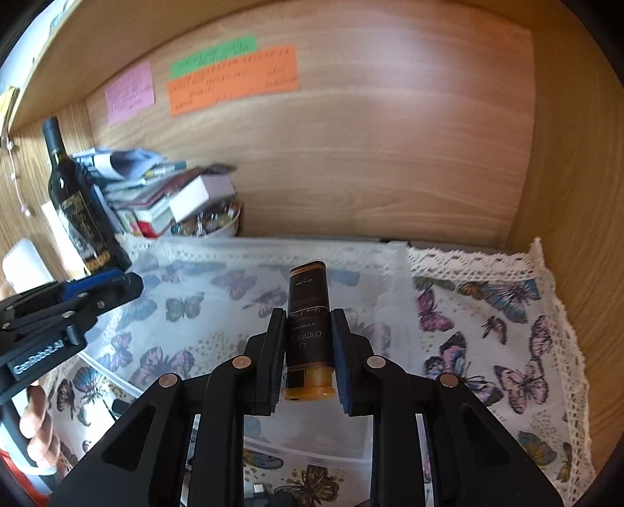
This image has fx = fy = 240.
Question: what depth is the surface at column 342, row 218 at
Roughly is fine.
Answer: Approx. 34 cm

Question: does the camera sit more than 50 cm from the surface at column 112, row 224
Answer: No

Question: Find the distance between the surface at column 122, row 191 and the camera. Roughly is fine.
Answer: Approx. 26 cm

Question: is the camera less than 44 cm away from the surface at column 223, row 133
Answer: Yes

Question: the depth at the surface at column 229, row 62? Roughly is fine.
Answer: Approx. 22 cm

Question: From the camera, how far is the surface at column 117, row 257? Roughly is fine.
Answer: Approx. 29 cm

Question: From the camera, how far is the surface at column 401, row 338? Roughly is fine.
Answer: Approx. 20 cm

